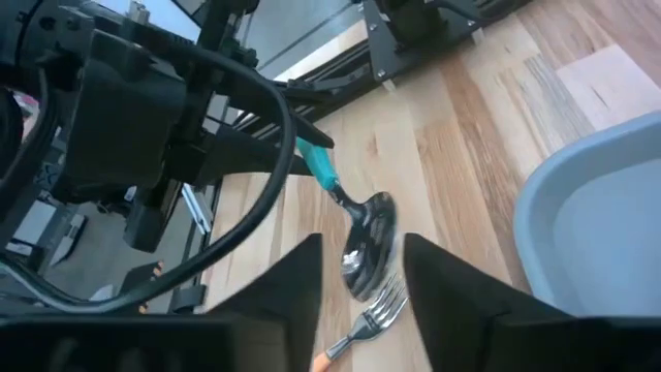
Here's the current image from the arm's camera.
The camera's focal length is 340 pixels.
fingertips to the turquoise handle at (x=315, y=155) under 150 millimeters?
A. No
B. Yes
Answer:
B. Yes
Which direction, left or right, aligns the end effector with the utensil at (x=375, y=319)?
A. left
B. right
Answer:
B. right
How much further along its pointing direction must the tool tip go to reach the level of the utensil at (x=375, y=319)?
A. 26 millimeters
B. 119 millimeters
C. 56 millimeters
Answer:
B. 119 millimeters
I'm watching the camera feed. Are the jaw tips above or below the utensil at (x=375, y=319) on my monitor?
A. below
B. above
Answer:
B. above
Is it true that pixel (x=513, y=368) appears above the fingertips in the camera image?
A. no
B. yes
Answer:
A. no
